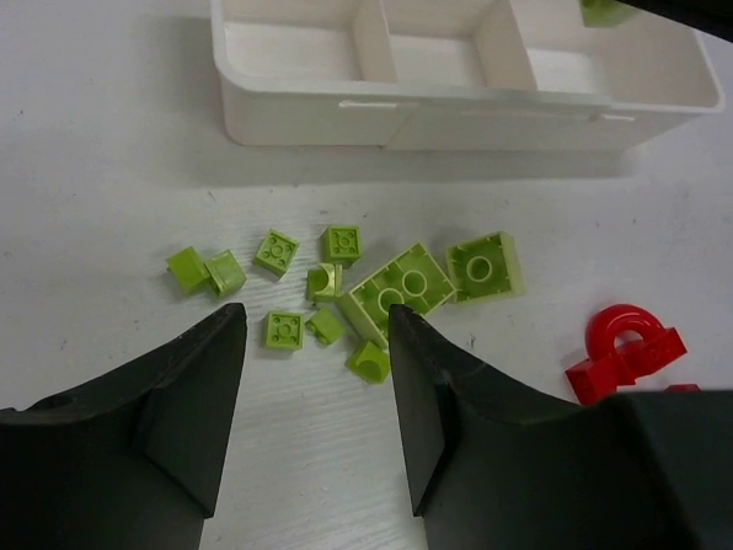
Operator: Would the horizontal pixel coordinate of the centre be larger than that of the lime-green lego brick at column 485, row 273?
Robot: no
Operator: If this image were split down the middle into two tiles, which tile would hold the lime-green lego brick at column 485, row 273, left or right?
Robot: right
